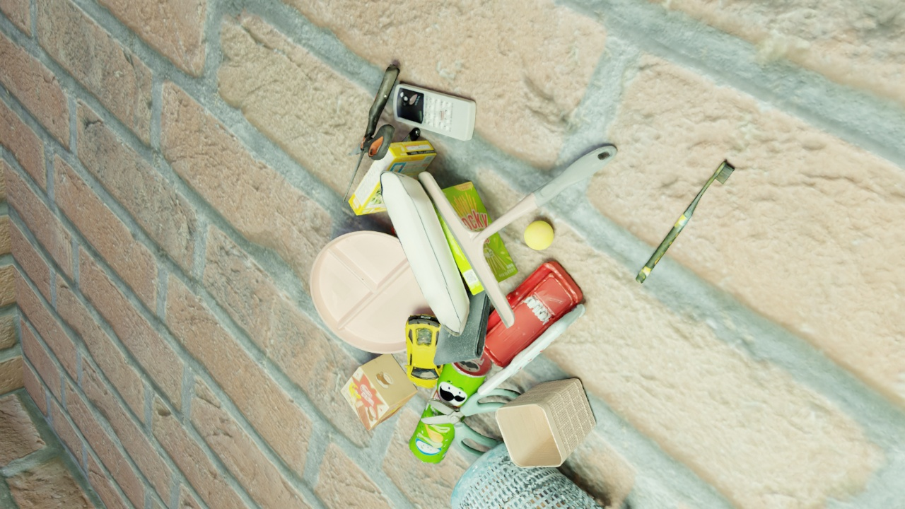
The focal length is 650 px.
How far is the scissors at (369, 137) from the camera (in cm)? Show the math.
Edge pixels: (387, 67), (348, 197)
True size across the line of sight ≈ 20.9 cm
Size in pixels = √((387 − 348)² + (197 − 67)²) = 136 px
Depth = focal length × true size / size in pixels = 650 × 20.9 / 136 = 99.9 cm
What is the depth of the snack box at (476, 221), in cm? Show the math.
Edge pixels: (453, 185), (500, 282)
True size across the line of sight ≈ 15.6 cm
Size in pixels = √((500 − 453)² + (282 − 185)²) = 108 px
Depth = focal length × true size / size in pixels = 650 × 15.6 / 108 = 93.9 cm
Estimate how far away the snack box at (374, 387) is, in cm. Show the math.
Edge pixels: (351, 408), (403, 369)
True size across the line of sight ≈ 11.8 cm
Size in pixels = √((403 − 351)² + (408 − 369)²) = 65 px
Depth = focal length × true size / size in pixels = 650 × 11.8 / 65 = 118.0 cm
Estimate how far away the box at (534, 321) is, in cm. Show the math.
Edge pixels: (477, 391), (582, 294)
True size across the line of sight ≈ 20.4 cm
Size in pixels = √((582 − 477)² + (391 − 294)²) = 143 px
Depth = focal length × true size / size in pixels = 650 × 20.4 / 143 = 92.7 cm
